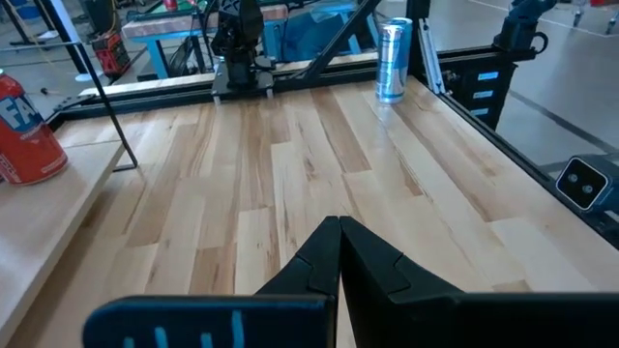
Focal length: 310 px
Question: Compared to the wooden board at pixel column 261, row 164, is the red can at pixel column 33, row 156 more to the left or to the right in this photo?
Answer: Left

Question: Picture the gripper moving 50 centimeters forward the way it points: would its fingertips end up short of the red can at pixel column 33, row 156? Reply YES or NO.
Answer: NO

